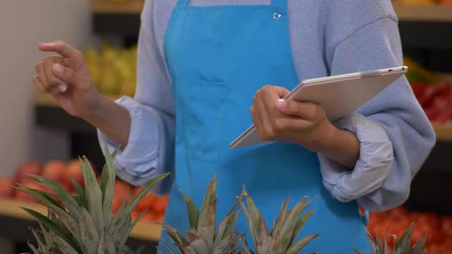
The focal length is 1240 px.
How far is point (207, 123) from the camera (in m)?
2.02
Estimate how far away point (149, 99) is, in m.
2.20
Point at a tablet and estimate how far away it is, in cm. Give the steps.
Location: (334, 94)
Edges: (229, 145), (406, 66)
Size in the image = √((406 - 229)² + (145 - 66)²) = 194 px
Physical size ≈ 27.1 cm
Distance from the camera = focal length × physical size / size in the image = 1240 × 27.1 / 194 = 173.2 cm
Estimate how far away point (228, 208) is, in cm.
200.9
